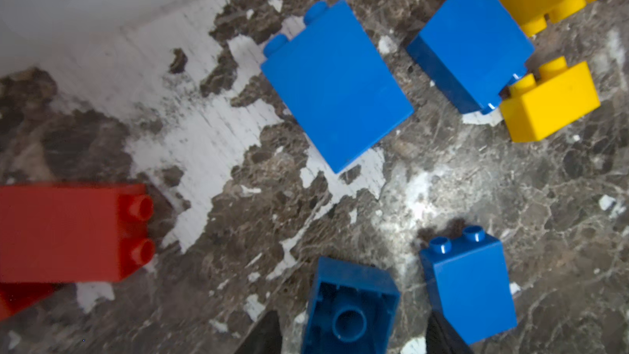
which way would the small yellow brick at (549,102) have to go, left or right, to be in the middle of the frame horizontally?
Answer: left
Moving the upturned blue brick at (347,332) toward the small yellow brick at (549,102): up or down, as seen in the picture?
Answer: up
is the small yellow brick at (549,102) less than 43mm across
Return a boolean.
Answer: True
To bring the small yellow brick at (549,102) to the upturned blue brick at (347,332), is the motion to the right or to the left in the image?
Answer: left
